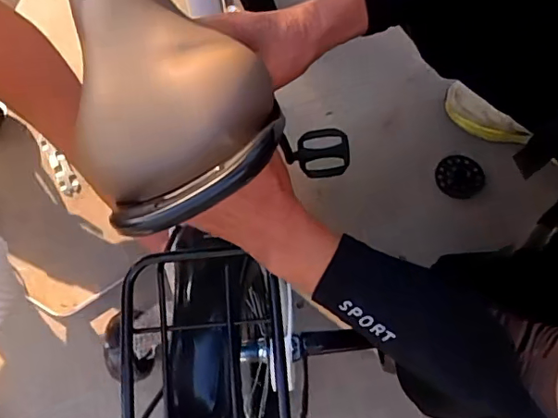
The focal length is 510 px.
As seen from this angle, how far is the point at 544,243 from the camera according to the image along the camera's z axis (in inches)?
20.61

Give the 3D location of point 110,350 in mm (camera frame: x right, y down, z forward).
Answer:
(-240, 201, 733)

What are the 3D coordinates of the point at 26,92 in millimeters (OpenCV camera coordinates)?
(-258, -119, 525)

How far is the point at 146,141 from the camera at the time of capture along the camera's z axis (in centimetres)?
31.5

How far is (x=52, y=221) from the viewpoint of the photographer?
3.067ft

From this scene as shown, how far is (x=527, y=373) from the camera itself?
357mm

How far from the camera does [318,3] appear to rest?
0.418m

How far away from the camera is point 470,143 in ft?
2.771

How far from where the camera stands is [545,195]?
78.0cm

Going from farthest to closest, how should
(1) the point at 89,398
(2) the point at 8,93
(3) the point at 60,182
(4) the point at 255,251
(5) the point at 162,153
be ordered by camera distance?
(3) the point at 60,182 > (1) the point at 89,398 > (2) the point at 8,93 > (4) the point at 255,251 > (5) the point at 162,153

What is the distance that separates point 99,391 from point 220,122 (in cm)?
63.8

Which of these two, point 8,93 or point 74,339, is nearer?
point 8,93

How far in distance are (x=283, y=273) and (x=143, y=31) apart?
0.201 metres

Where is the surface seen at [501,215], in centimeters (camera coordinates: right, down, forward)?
(34.0, 1.1, 78.7)

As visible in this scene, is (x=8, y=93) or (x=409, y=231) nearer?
(x=8, y=93)

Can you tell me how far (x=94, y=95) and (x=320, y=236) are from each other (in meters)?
0.184

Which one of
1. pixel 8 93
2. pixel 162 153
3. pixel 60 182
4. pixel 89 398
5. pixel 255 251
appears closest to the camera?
pixel 162 153

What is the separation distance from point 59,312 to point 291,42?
64.4cm

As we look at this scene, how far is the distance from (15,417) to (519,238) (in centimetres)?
81.9

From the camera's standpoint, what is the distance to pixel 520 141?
820 millimetres

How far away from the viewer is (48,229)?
3.046ft

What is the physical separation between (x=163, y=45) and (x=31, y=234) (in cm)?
70.8

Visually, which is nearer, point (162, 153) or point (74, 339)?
point (162, 153)
